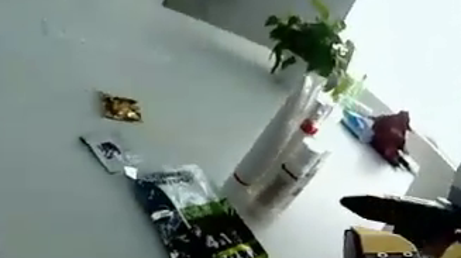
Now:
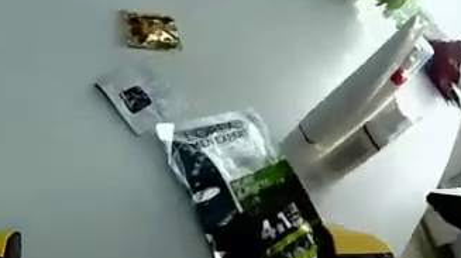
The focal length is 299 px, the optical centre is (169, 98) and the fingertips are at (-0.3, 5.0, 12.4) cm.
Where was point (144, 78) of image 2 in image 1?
[116, 138]
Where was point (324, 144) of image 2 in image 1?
[255, 186]
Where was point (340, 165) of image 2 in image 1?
[267, 199]
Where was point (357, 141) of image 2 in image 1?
[278, 177]
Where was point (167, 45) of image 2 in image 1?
[131, 119]
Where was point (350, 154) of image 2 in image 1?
[274, 188]
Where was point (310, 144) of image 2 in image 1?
[244, 186]
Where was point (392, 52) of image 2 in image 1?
[295, 102]
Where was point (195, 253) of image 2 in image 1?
[155, 253]
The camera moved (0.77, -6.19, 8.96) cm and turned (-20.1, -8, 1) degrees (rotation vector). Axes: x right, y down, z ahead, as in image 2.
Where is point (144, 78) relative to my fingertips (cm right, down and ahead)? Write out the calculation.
In image 1: (116, 138)
Lens distortion: small
With the camera's turn undone = (116, 138) rotated by (20.1, 8, -1) degrees = (158, 32)
Parallax in y = 32 - 78 = -46 px
Pixels from centre = 32 - 98 = -66 px
Depth = (focal length * move down - pixels from centre * move ahead) / parallax = (299 * (-6.19) - (-66) * 8.96) / (-46) = (-1850.81 - (-591.36)) / (-46) = -1259.45 / (-46) = 27.4 cm
Right of the camera = (x - centre x) * depth / focal length = (144 - 169) * 27.4 / 299 = -2.3 cm
Down from the camera = (y - centre y) * depth / focal length = (78 - 98) * 27.4 / 299 = -1.8 cm
Offset = (right, down, depth) - fingertips = (-2.3, -1.8, 27.4) - (-0.3, 5.0, 12.4) = (-2.0, -6.8, 15.0) cm
Between the fingers? no
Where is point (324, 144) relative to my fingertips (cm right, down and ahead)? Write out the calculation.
In image 1: (255, 186)
Lens distortion: noticeable, but triangulation still works here
With the camera's turn undone = (255, 186) rotated by (20.1, 8, -1) degrees = (299, 78)
Parallax in y = 78 - 144 = -66 px
Pixels from centre = 78 - 98 = -20 px
Depth = (focal length * move down - pixels from centre * move ahead) / parallax = (299 * (-6.19) - (-20) * 8.96) / (-66) = (-1850.81 - (-179.2)) / (-66) = -1671.61 / (-66) = 25.3 cm
Right of the camera ~ 14.7 cm
Down from the camera ~ 4.4 cm
Offset = (right, down, depth) - fingertips = (14.7, 4.4, 25.3) - (-0.3, 5.0, 12.4) = (15.0, -0.6, 12.9) cm
Between the fingers? no
